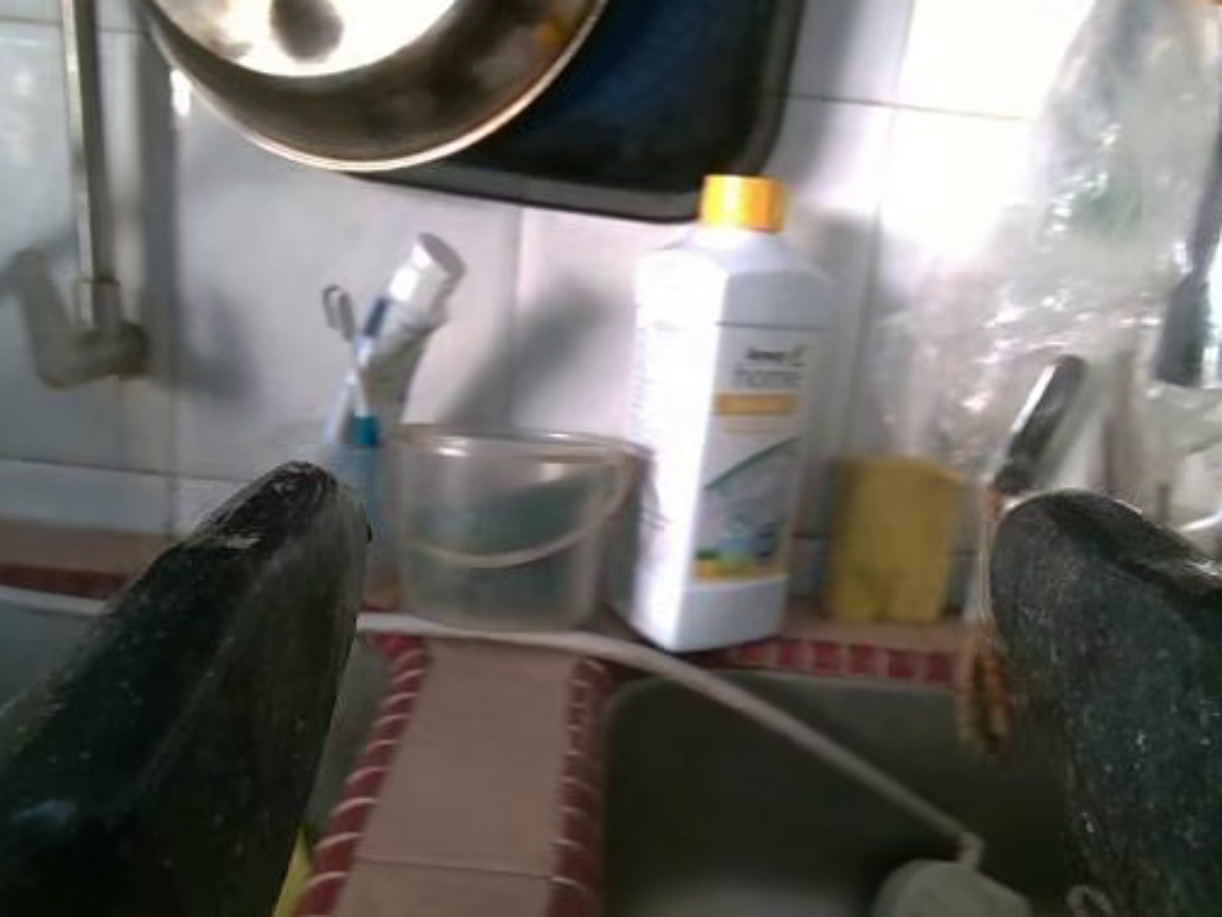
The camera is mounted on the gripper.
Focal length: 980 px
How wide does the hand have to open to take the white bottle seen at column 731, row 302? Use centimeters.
8.7
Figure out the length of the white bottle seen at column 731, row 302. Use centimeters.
22.5
